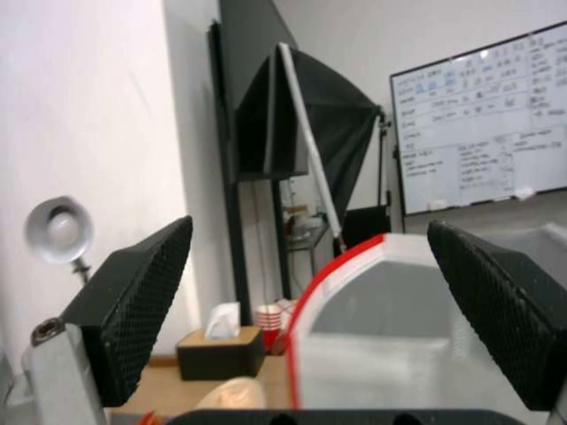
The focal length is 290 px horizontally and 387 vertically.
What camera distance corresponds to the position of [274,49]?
3.824ft

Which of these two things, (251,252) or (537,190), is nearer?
(251,252)

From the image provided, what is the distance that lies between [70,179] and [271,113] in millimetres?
726

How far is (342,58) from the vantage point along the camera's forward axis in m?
2.521

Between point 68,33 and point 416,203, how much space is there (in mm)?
2334

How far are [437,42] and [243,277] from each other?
7.501ft

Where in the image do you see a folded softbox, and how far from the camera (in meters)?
(308,118), 1.232 meters

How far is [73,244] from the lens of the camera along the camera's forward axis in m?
0.663

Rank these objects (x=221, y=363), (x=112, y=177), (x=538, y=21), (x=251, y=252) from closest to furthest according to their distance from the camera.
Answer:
(x=221, y=363)
(x=112, y=177)
(x=251, y=252)
(x=538, y=21)

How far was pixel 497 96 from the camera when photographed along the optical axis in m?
2.171

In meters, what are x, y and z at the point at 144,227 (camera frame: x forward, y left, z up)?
(0.911, 0.449, -0.034)

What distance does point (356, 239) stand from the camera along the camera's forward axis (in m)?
2.679

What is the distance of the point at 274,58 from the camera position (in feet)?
3.840

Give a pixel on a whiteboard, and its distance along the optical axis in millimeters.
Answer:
(481,124), 2207 millimeters

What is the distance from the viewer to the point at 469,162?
2.248m

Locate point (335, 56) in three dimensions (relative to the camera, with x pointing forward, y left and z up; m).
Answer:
(2.534, -0.445, 1.044)

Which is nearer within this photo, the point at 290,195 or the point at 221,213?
the point at 221,213

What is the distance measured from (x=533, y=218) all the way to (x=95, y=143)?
3.107 m

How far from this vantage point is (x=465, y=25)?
2.271 meters
